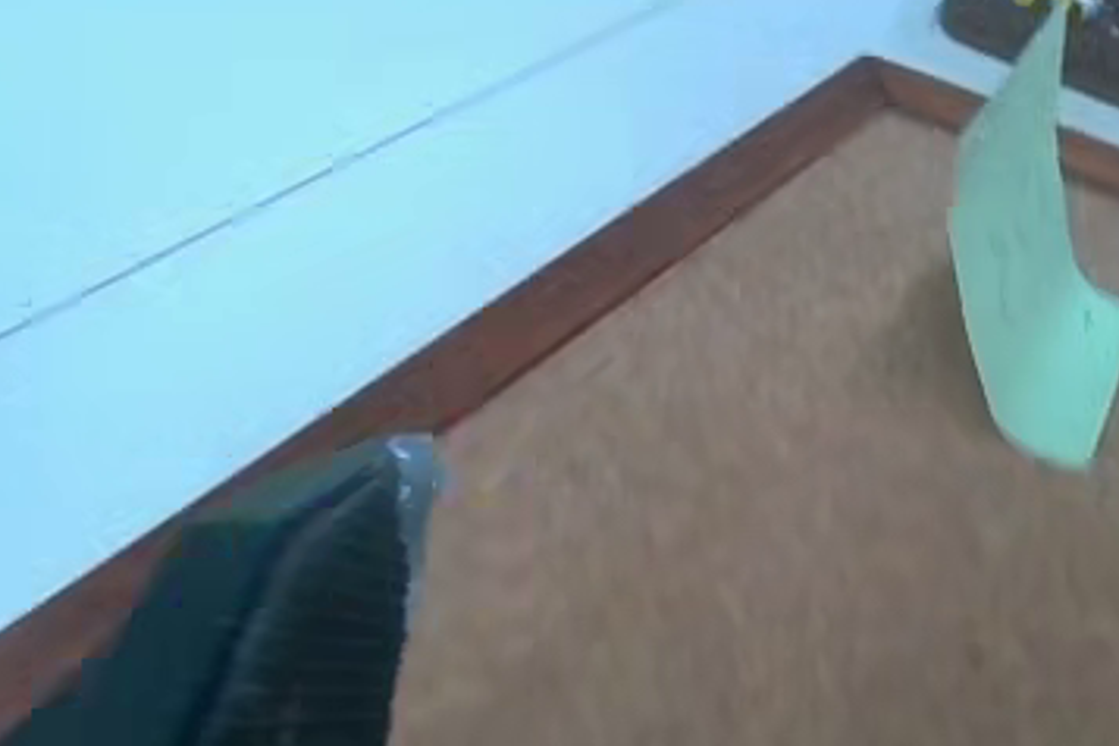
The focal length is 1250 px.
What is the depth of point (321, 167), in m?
0.305
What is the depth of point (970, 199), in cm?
21.3
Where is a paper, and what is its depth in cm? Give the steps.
Pixel: (1051, 333)
Endpoints: (997, 91), (1084, 466)
Size in pixels = √((1084 - 997)² + (466 - 91)²) = 385 px
Real size ≈ 6.8 cm
Depth = focal length × real size / size in pixels = 1250 × 6.8 / 385 = 22.1 cm
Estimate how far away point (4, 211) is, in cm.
28.2
